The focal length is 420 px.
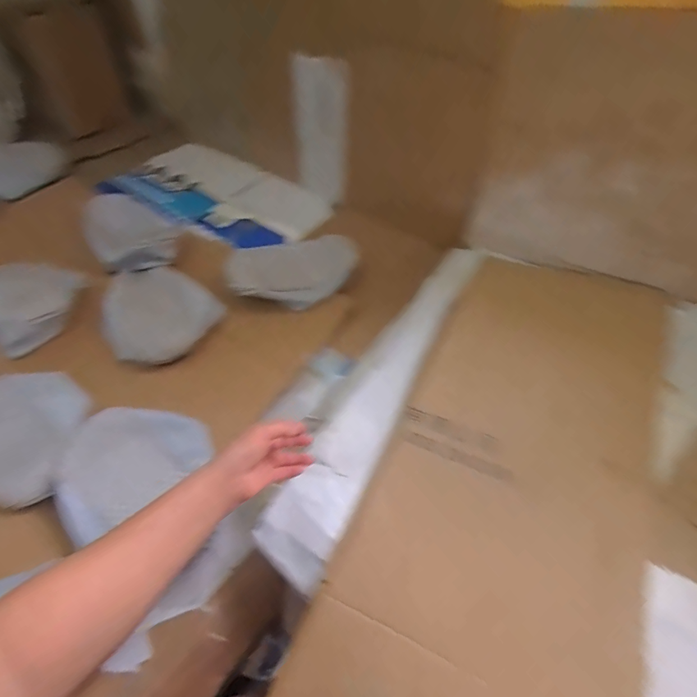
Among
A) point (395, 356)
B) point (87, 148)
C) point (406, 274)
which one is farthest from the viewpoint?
point (87, 148)

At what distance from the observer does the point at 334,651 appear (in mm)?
513

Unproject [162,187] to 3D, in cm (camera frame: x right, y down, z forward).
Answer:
(-61.3, -53.2, 138.9)

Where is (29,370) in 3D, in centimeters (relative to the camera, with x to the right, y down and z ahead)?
(-67.8, 4.6, 89.5)

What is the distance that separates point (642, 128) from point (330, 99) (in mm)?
796

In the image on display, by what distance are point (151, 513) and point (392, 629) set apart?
32.9cm

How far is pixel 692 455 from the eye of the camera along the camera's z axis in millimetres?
609

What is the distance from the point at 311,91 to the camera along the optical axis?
46.27 inches

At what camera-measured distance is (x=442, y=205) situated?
97.3cm

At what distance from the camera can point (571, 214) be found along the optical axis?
0.817 m

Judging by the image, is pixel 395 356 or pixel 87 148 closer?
pixel 395 356

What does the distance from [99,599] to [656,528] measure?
2.046 ft

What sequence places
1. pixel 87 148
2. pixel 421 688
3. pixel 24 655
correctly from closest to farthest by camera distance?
pixel 24 655 < pixel 421 688 < pixel 87 148

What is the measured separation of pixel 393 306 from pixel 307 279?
0.704 ft

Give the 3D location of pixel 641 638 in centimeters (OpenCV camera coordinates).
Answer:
(31.7, 31.4, 45.6)

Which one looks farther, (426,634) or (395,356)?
(395,356)

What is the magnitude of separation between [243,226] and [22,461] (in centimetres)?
82.8

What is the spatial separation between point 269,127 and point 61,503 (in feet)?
3.618

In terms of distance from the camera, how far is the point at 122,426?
73.0cm

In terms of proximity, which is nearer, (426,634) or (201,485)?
(201,485)

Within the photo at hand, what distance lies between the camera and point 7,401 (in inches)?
32.51

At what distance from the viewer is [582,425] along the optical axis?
640 millimetres

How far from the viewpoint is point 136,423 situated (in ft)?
2.418
